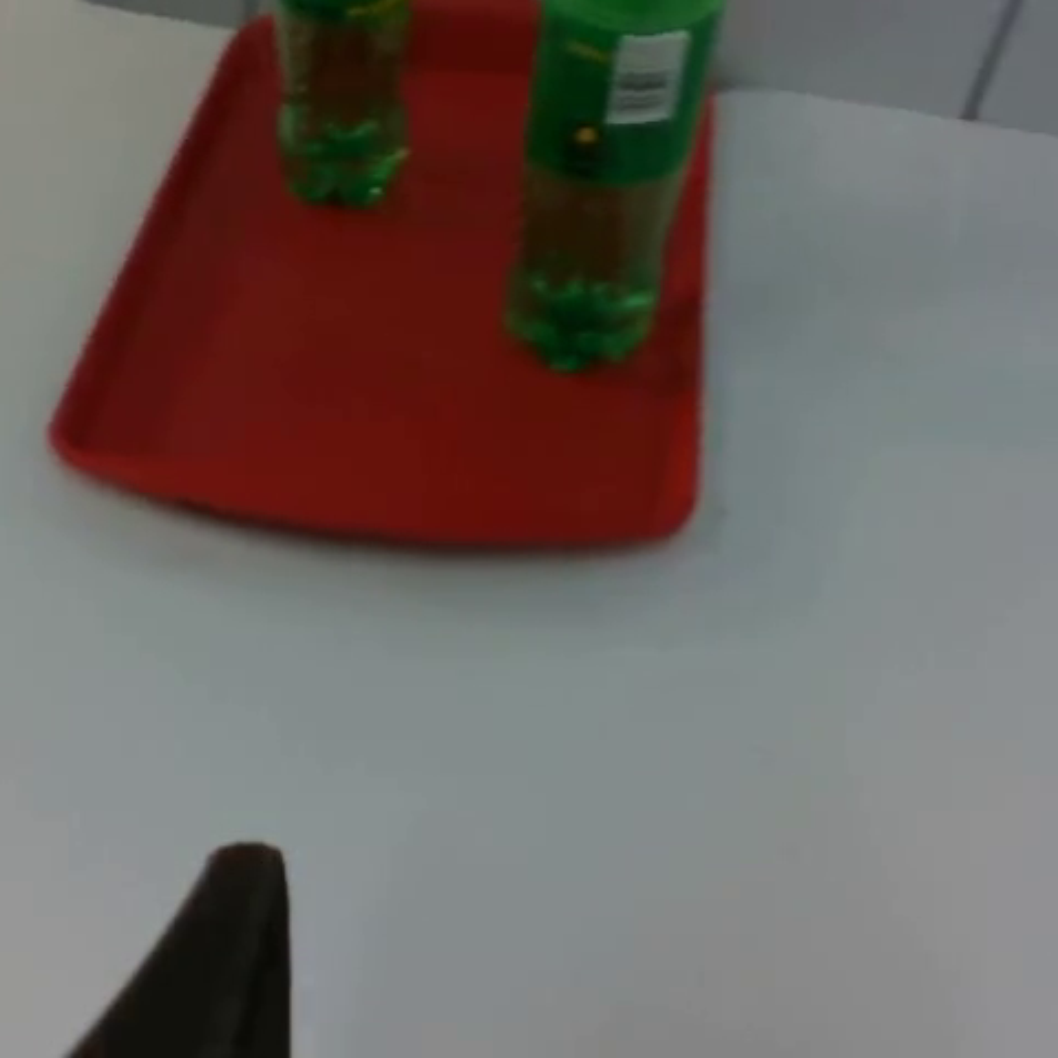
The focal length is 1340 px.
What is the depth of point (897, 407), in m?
0.555
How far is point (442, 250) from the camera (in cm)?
62.6
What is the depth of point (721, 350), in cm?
58.0
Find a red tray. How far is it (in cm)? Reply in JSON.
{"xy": [294, 367], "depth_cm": 57.4}
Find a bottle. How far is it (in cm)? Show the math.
Position in the image: (623, 62)
Endpoints: (526, 167), (679, 189)
Apparent size = √((679 - 526)² + (189 - 167)²) = 155 px
Physical size ≈ 5.8 cm
Distance = focal length × physical size / apparent size = 1340 × 5.8 / 155 = 50.1 cm
